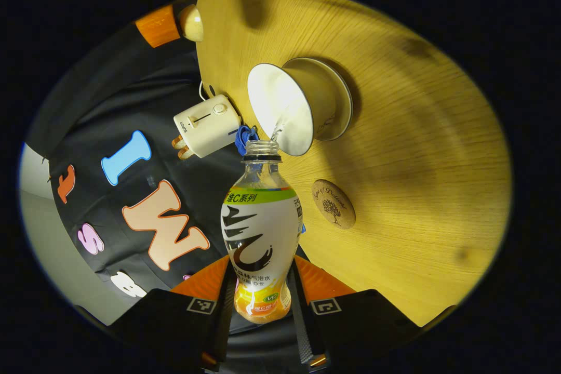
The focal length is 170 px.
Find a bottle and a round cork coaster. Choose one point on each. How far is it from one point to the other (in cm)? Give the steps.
Bottle: pixel (261, 211), depth ≈ 9.2 cm
Round cork coaster: pixel (337, 198), depth ≈ 19.8 cm
Gap across the image ≈ 9.5 cm
Depth gap = 19.8 − 9.2 = 10.6 cm
Straight-line distance = √(gap across the image² + depth gap²) = √(9.5² + 10.6²) = 14.2 cm
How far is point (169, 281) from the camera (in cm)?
62.9
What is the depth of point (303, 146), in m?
0.11
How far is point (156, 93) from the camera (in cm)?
50.1
